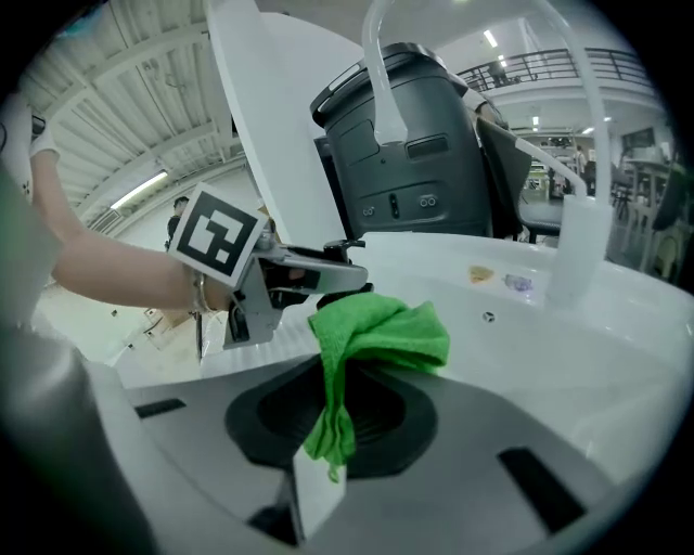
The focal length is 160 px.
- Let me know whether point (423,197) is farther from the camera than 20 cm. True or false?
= True.
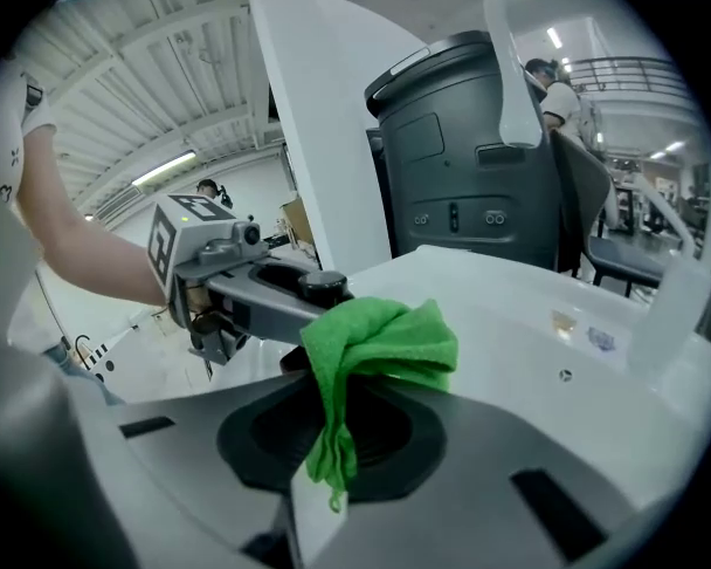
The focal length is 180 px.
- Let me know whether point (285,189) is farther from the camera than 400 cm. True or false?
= False.
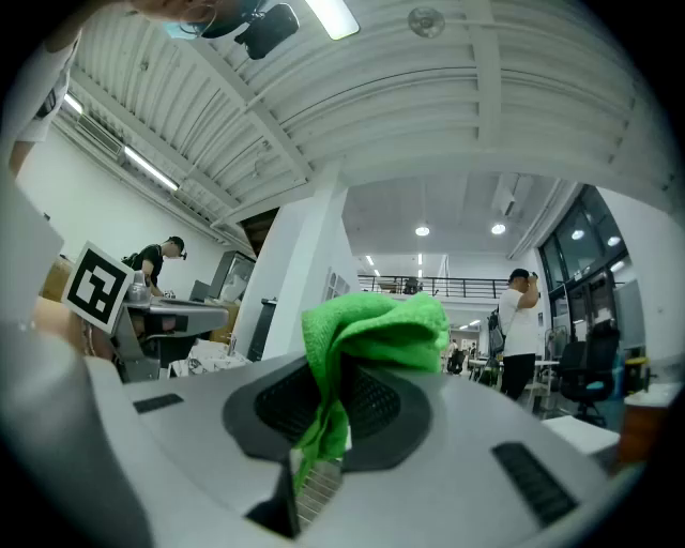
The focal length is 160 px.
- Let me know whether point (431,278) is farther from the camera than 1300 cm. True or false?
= False.
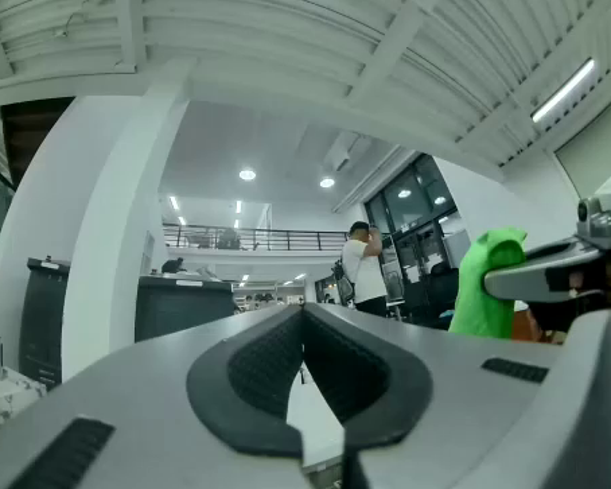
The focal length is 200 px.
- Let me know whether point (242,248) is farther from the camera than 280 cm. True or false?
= True.
